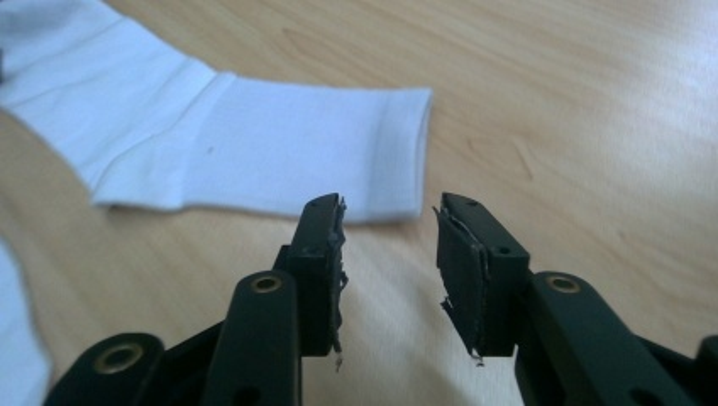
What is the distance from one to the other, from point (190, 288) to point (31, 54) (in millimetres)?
193

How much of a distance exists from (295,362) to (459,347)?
0.088 m

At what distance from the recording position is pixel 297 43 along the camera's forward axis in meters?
0.206

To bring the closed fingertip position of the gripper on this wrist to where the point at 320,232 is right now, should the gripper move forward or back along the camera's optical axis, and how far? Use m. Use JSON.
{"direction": "back", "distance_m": 0.029}

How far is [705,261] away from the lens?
13.3 centimetres

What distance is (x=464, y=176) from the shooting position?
6.18 inches

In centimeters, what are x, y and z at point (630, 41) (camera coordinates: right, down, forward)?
(14.3, -8.5, 19.0)

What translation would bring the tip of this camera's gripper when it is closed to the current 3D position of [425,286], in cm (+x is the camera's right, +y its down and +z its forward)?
(1.6, 2.2, 2.3)

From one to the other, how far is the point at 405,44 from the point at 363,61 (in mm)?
26

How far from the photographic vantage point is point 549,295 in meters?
0.067

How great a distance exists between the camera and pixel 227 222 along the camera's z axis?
15.5cm

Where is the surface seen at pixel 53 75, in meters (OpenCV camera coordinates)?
(-0.173, -0.073, 0.207)

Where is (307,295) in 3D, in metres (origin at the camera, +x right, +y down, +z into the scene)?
(-0.011, 0.019, 0.077)

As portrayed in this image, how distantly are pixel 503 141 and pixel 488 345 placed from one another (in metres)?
0.110

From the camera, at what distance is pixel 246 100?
0.616 ft

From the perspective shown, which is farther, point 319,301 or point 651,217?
point 651,217

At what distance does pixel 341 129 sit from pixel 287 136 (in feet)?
0.085

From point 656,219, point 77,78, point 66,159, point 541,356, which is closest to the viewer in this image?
point 541,356

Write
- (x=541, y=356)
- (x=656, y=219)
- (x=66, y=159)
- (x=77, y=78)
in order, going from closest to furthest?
(x=541, y=356)
(x=656, y=219)
(x=66, y=159)
(x=77, y=78)

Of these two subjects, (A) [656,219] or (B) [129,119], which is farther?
(B) [129,119]

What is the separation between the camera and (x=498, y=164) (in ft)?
0.520

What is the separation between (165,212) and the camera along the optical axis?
15.9cm

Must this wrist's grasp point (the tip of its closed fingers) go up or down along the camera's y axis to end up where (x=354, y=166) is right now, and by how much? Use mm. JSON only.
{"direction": "up", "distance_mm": 25}

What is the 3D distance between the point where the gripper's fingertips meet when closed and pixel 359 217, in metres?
0.039

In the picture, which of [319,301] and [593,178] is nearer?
[319,301]

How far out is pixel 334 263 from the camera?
82mm

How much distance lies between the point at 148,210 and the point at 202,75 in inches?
3.27
